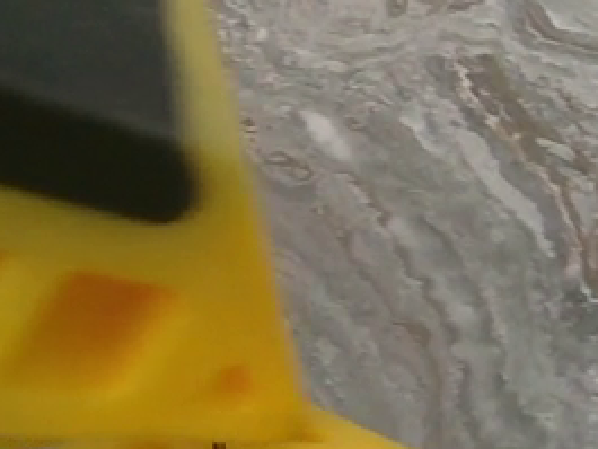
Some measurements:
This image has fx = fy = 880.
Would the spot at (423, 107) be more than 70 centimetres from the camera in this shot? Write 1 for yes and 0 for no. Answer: 0
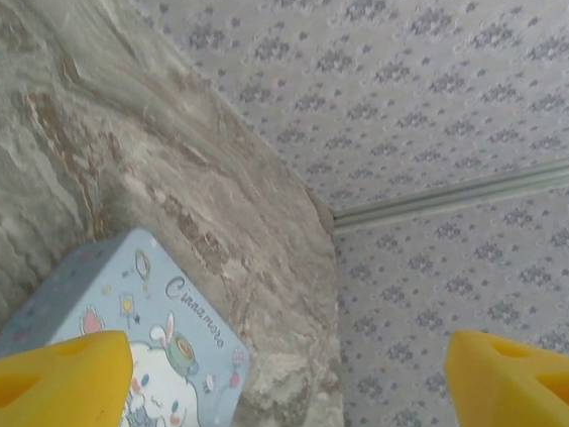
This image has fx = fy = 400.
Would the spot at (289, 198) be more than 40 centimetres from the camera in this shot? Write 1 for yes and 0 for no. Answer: 1
